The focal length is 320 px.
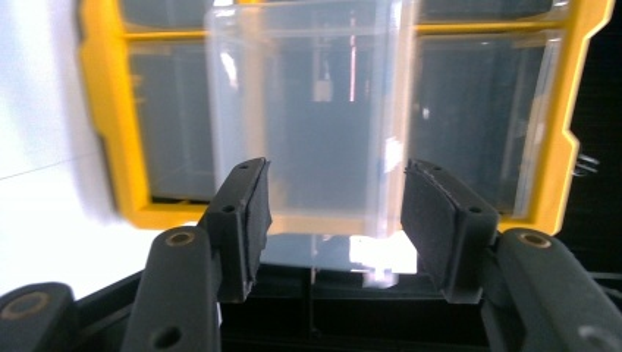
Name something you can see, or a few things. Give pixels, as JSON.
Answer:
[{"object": "clear drawer", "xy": [311, 116]}]

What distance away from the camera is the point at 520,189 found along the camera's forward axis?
0.678 ft

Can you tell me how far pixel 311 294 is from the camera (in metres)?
1.16

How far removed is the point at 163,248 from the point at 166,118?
18.5cm

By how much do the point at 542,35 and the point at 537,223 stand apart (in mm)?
114

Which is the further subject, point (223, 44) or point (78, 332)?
point (223, 44)

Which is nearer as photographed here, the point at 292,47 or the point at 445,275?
the point at 445,275

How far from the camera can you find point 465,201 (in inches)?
3.07

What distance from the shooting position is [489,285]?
0.237ft

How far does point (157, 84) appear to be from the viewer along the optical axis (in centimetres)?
22.0

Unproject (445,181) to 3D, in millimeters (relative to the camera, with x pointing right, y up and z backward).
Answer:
(38, -2, -89)

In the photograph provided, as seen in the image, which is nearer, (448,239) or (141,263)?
(448,239)

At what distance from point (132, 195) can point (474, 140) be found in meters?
0.24

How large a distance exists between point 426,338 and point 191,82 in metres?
1.25

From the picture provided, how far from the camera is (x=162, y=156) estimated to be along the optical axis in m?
0.23

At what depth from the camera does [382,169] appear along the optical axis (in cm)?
20.4

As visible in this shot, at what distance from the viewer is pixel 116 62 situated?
21.0cm

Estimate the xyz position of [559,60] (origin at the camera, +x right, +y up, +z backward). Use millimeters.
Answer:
(140, 65, -178)
